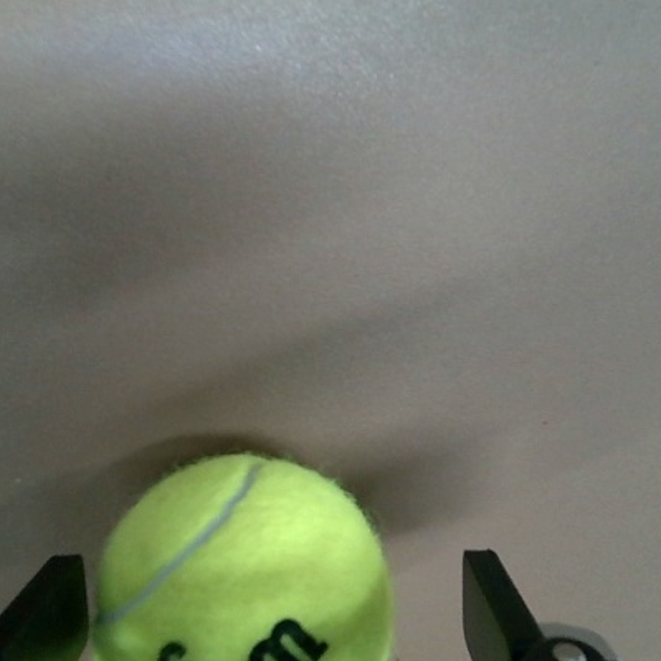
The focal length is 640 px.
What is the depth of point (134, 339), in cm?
14.8
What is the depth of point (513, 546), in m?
0.190
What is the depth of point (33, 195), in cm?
13.4
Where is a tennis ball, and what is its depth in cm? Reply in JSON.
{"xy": [245, 610], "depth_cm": 11.8}
